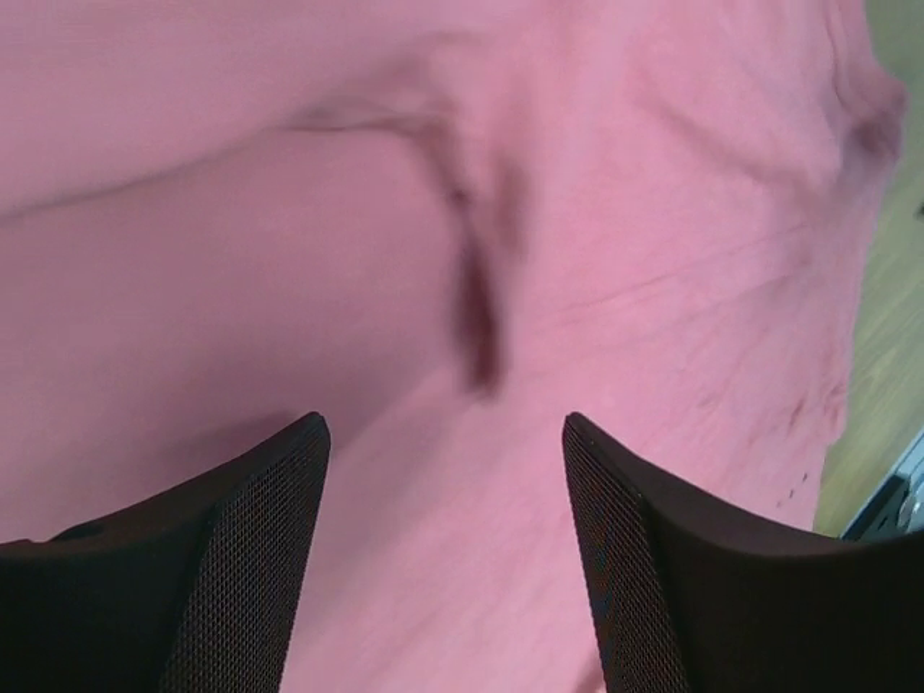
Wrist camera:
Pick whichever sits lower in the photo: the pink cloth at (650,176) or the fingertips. the fingertips
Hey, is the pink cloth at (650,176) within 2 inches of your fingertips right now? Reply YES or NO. NO
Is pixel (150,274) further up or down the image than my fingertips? up
